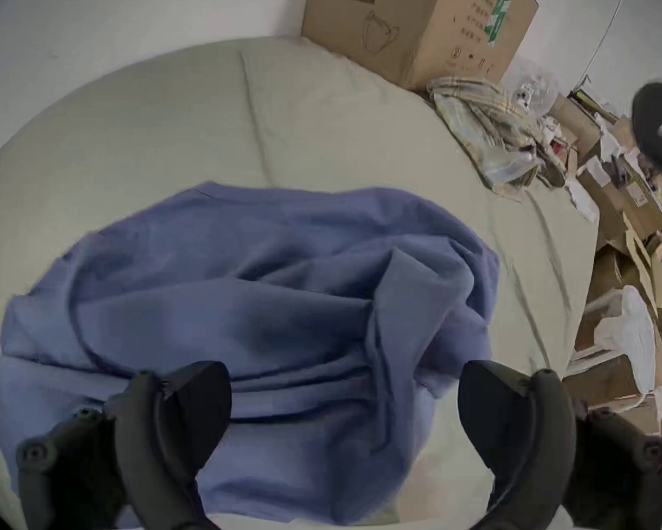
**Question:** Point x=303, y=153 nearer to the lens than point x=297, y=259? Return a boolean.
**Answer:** false

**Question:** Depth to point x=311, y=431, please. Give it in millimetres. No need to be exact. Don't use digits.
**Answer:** one hundred thirty-two millimetres

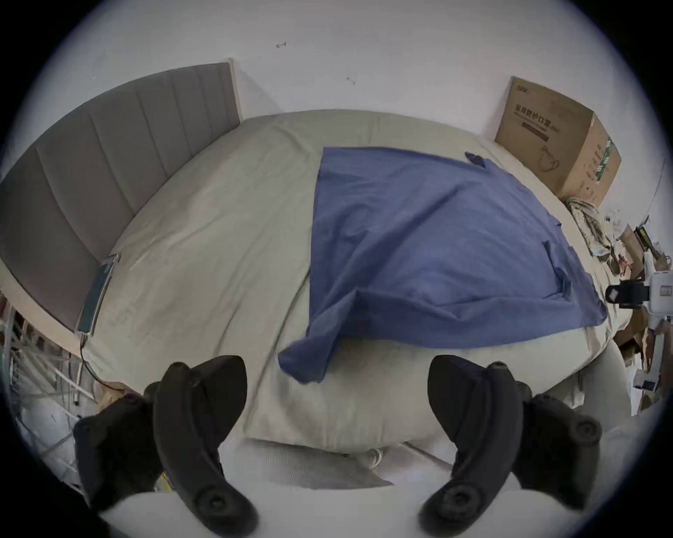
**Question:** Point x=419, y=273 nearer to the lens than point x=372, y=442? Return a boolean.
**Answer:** false

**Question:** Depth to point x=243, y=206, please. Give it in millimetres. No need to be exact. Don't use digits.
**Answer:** two hundred eighty-nine millimetres

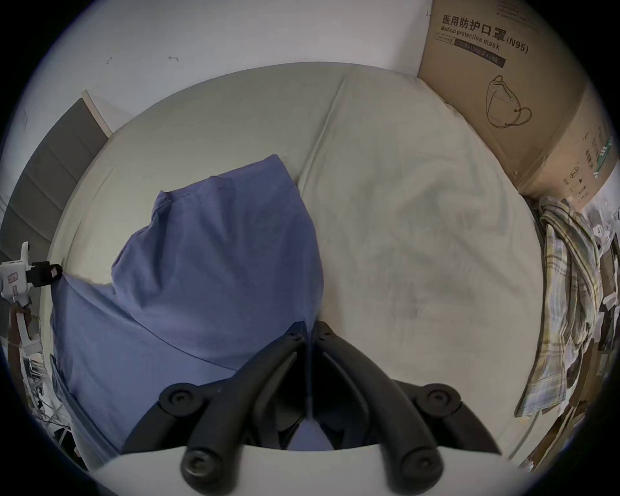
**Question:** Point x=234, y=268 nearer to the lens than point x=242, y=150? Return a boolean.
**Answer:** true

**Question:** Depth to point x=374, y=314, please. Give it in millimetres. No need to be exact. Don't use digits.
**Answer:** one hundred nineteen millimetres

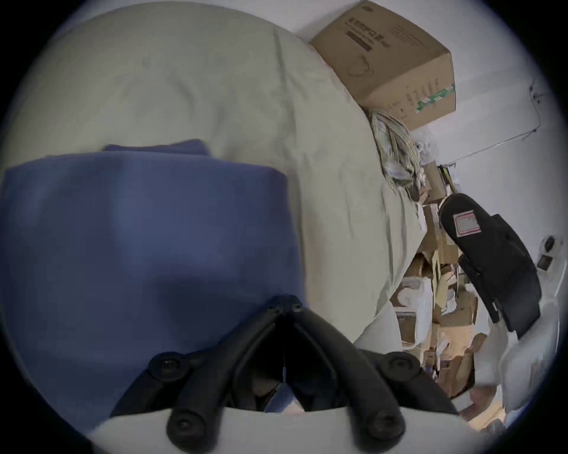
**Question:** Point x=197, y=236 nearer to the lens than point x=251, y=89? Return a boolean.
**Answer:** true

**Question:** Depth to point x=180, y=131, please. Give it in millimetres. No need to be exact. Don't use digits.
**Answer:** one hundred seven millimetres

